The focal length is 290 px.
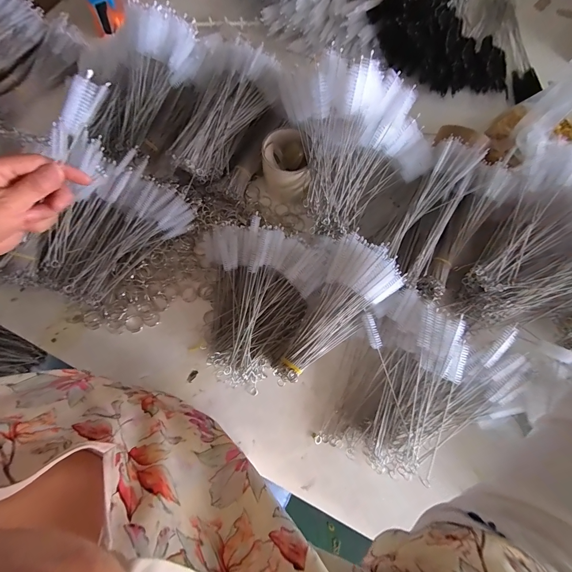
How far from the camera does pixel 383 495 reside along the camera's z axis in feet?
1.240

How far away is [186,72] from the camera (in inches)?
17.78

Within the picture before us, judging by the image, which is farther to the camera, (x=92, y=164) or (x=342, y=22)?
(x=342, y=22)

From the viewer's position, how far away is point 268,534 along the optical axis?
20.2 centimetres

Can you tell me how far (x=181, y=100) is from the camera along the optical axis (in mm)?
477

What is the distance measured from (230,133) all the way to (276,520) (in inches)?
18.95

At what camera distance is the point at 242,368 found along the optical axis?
15.32 inches

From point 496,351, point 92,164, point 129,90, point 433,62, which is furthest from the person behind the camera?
point 433,62

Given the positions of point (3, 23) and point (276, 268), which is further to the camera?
point (3, 23)

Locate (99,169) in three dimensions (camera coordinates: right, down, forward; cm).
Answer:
(-27.6, -17.2, 43.2)

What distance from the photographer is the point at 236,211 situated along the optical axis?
18.67 inches

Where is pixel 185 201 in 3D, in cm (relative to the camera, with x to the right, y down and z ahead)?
(-15.6, -13.1, 45.3)

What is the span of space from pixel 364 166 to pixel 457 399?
1.176 feet

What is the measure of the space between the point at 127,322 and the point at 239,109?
0.363 metres

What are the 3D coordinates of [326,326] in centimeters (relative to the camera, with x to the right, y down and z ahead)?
(5.3, 5.3, 38.0)

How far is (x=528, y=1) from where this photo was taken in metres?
0.669

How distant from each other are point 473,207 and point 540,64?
0.492m

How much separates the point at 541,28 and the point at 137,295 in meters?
1.009

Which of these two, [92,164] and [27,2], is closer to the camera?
[92,164]

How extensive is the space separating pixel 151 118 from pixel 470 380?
0.618 metres

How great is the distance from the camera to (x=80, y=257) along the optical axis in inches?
17.13

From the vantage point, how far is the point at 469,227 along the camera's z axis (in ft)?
1.413

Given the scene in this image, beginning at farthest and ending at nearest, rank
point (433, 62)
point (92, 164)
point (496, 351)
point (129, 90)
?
point (433, 62) → point (129, 90) → point (92, 164) → point (496, 351)
